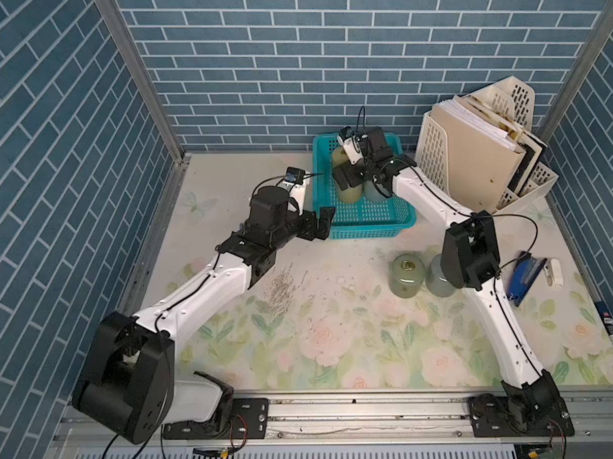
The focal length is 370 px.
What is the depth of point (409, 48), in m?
0.991
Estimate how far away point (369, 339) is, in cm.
85.9
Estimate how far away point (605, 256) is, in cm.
95.3
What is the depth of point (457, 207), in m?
0.694
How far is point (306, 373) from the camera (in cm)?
81.5
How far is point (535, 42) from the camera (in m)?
0.982
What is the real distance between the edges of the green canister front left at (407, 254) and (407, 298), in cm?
11.3
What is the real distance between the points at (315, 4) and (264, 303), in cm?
73.7
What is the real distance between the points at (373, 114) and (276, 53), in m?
0.342
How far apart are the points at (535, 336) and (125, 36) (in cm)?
122.8
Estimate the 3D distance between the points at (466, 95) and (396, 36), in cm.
24.3
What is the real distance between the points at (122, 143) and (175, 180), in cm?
25.7
